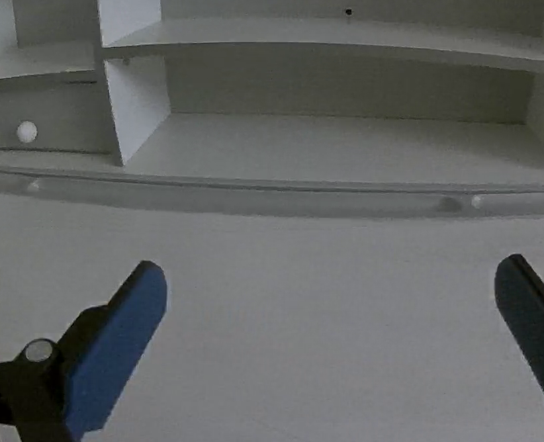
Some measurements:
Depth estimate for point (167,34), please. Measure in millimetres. 371 millimetres
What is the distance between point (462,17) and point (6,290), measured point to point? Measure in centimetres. 55.6 centimetres
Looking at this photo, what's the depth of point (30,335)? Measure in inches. 9.7 inches
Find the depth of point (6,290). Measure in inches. 10.8 inches
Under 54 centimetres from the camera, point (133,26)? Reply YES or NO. YES
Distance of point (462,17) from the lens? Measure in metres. 0.406 metres
